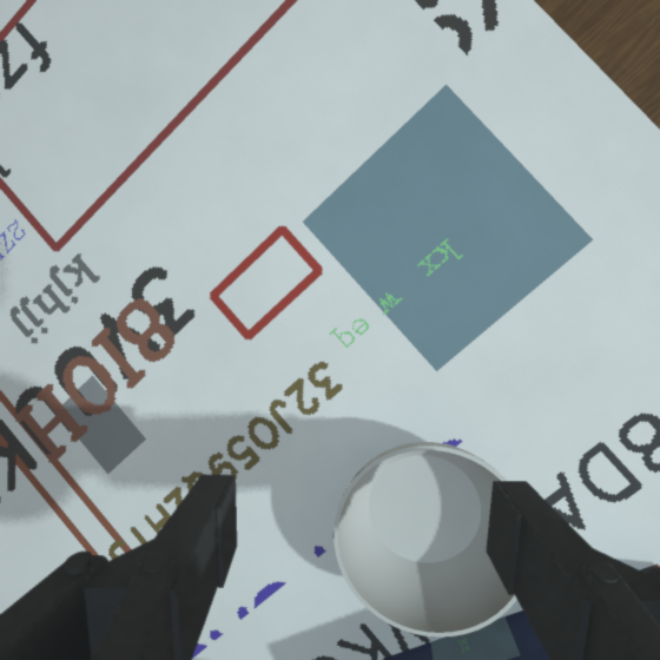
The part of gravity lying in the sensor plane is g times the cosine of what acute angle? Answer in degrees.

82

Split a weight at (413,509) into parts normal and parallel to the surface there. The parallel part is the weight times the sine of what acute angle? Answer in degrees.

0

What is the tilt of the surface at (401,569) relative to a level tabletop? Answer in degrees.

54

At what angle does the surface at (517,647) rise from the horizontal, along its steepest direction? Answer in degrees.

90

